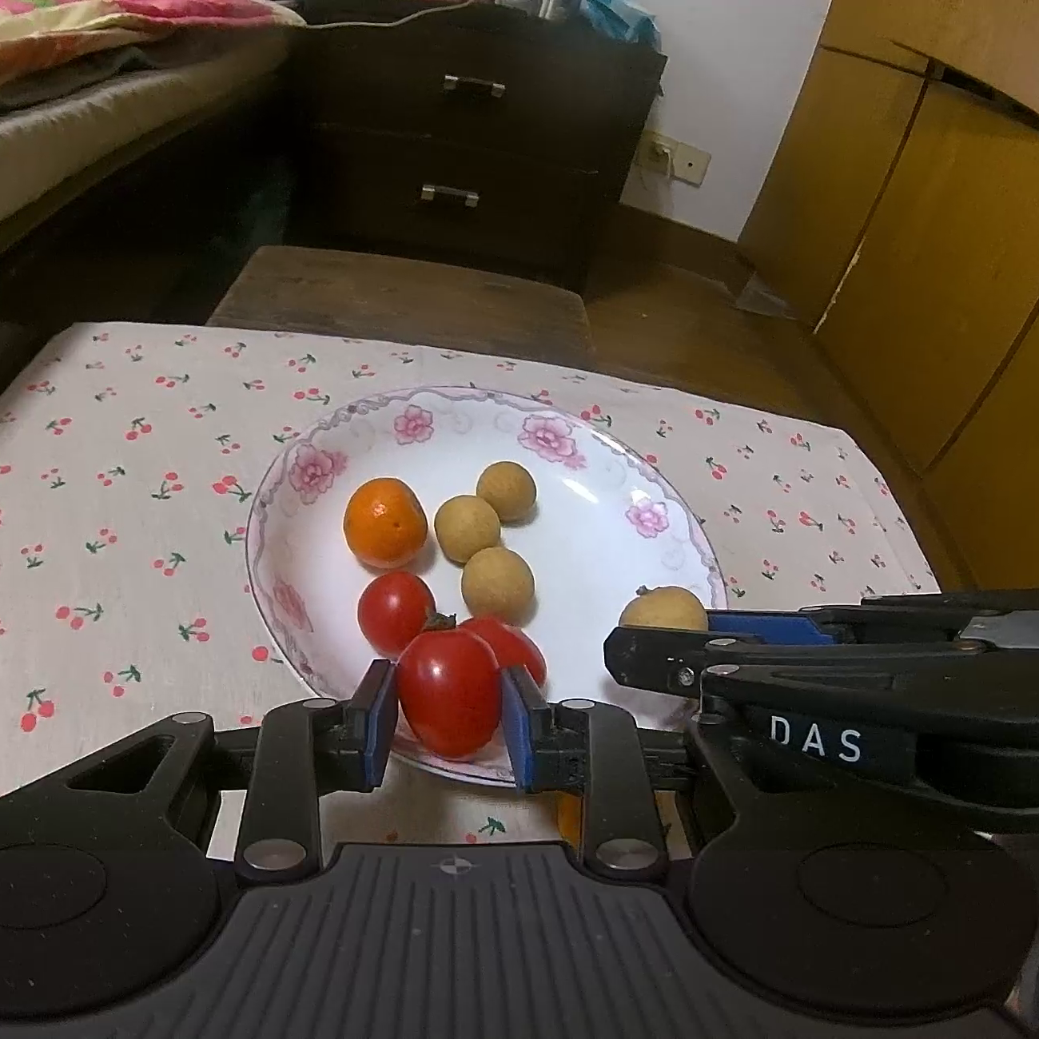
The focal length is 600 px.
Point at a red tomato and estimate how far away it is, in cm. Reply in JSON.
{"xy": [449, 683], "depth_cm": 14.3}
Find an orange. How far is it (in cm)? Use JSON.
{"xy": [383, 524], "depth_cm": 21.6}
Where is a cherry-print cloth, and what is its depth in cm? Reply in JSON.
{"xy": [58, 597], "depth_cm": 19.8}
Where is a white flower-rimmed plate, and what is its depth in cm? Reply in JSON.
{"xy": [609, 528], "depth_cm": 26.9}
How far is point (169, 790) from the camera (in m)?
0.070
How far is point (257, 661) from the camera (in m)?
0.204
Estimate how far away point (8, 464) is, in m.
0.232
